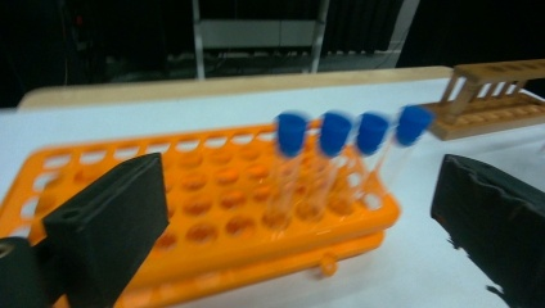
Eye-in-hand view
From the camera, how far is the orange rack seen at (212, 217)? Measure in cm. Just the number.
17
